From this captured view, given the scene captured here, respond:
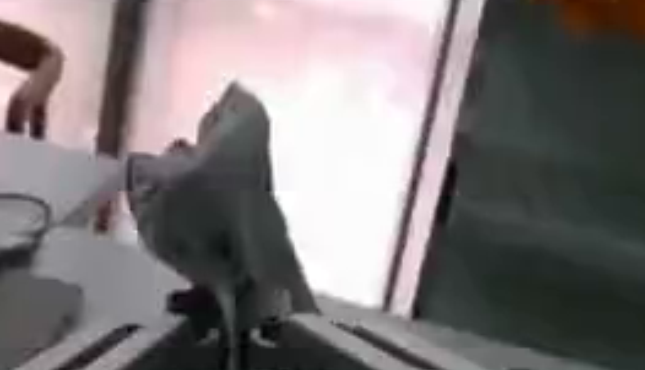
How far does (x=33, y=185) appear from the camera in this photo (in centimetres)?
75.5

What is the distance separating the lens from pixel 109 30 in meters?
1.822

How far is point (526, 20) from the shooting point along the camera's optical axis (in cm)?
148.3

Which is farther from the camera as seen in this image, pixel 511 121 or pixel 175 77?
pixel 175 77

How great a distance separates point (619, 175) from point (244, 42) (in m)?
0.780

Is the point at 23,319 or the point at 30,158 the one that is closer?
the point at 23,319

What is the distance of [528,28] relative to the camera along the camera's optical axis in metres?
1.485

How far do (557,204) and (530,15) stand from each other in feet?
1.225

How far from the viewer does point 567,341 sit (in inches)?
62.70

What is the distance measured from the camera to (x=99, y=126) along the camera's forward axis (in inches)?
73.48

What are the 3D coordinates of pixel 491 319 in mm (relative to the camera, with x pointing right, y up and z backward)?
(301, -244, -1595)

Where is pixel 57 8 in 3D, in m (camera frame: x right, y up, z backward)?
(-0.631, 0.420, -1.839)

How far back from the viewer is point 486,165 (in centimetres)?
142.2

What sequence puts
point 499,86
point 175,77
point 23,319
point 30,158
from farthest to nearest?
1. point 175,77
2. point 499,86
3. point 30,158
4. point 23,319

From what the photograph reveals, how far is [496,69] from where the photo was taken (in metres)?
1.511

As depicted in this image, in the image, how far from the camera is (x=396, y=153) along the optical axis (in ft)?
5.796

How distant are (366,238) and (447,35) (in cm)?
50.8

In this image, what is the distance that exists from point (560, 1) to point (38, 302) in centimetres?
83.1

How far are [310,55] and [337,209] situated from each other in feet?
1.131

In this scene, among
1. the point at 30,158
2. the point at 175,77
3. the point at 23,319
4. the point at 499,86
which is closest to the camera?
the point at 23,319

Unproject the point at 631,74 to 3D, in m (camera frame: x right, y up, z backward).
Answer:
(0.523, 0.194, -1.491)

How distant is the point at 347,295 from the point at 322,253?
105 mm
